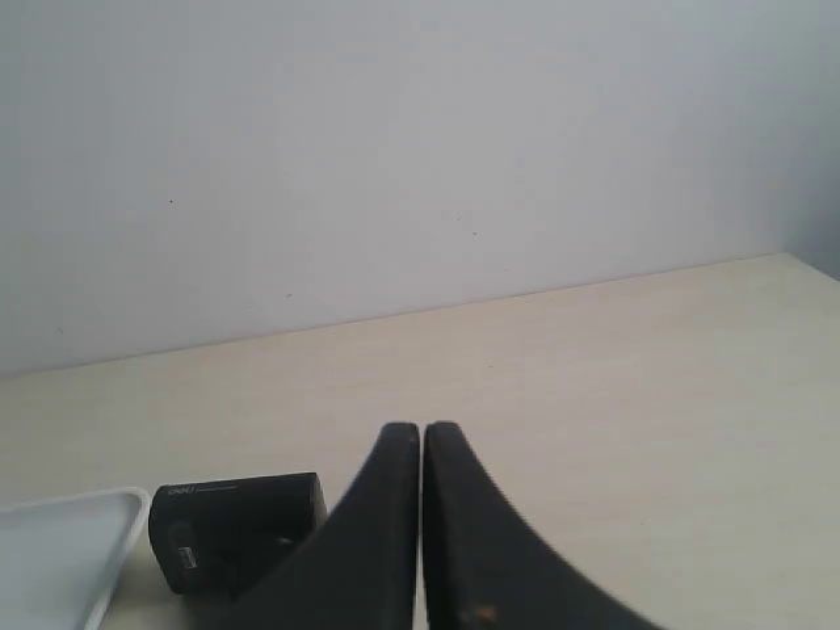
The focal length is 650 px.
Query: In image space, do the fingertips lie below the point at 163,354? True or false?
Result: true
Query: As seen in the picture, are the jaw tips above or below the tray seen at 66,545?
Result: above
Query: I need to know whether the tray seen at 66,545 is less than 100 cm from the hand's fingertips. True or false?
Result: true
